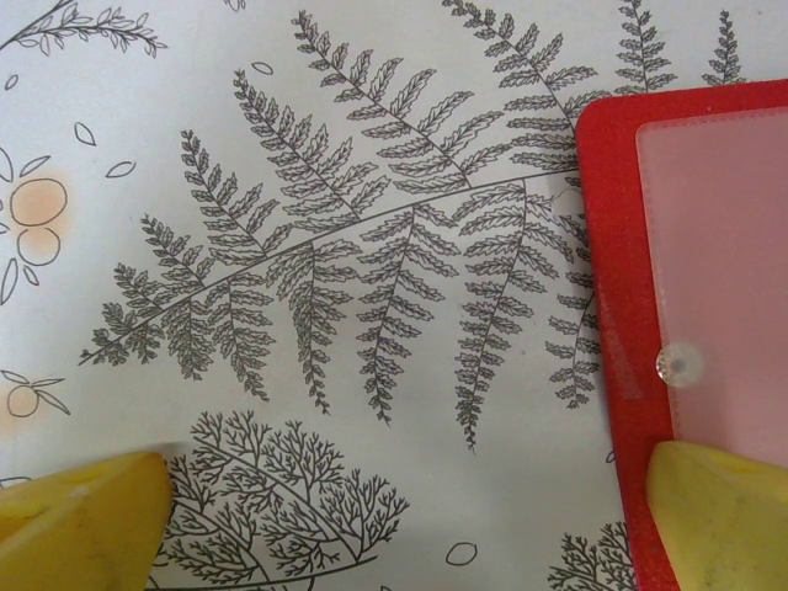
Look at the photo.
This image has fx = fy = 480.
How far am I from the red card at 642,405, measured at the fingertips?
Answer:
5 cm
